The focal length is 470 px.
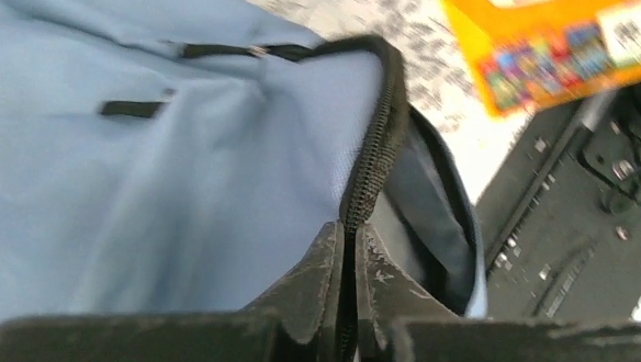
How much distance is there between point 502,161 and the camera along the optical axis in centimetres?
38.4

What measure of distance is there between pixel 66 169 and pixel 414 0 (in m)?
0.299

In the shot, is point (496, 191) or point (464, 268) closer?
point (464, 268)

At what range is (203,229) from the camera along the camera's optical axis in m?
0.325

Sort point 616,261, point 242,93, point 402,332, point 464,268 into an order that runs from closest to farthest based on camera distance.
1. point 402,332
2. point 464,268
3. point 242,93
4. point 616,261

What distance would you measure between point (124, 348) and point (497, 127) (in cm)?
39.5

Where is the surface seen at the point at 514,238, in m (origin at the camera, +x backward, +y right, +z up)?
(-0.376, 0.159, -0.047)

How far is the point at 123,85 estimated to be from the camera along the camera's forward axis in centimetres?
32.2

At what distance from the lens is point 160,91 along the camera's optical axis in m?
0.325

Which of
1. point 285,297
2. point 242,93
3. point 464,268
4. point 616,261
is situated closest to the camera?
point 285,297

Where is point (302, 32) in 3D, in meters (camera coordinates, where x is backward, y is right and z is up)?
(-0.365, -0.013, 0.115)

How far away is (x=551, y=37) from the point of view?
0.630 ft

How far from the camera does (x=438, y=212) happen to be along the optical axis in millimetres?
300

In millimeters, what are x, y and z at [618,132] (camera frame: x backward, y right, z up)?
(-386, 258, 42)

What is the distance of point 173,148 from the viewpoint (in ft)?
0.995

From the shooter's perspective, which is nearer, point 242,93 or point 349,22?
point 242,93

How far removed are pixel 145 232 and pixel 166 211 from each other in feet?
0.057

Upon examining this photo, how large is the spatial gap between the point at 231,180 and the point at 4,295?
0.151 m

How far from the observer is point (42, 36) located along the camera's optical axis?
12.48 inches

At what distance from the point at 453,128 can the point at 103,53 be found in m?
0.267

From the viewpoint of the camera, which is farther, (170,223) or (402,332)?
(170,223)

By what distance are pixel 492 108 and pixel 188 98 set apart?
0.637 ft

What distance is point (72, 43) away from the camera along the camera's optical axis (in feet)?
1.045
